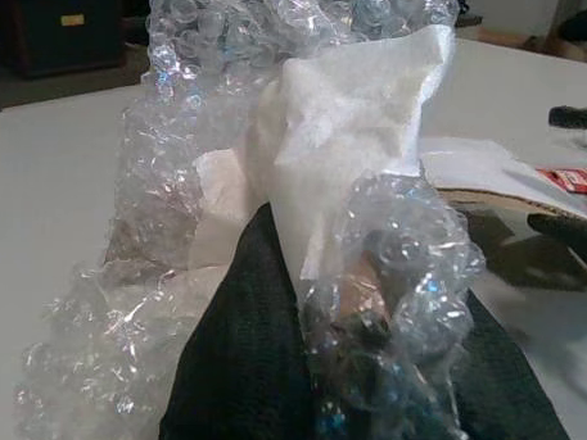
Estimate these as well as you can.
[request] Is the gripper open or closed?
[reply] The black fingers look mostly closed, with their tips near the white and clear packing material.
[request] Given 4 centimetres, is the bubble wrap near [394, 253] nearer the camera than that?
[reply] No
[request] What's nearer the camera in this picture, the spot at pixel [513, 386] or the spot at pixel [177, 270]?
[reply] The spot at pixel [513, 386]
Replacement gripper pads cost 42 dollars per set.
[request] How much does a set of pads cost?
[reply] 42 dollars per set
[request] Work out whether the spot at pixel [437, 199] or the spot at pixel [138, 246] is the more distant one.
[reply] The spot at pixel [138, 246]
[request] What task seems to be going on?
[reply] The gripper seems to be handling or sorting packaging material on a table.
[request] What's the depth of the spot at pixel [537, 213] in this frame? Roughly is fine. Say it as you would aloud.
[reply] Thirty centimetres
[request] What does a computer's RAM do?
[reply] It temporarily holds the data and programs the computer is currently using.
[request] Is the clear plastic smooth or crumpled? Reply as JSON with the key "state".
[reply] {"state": "crumpled"}
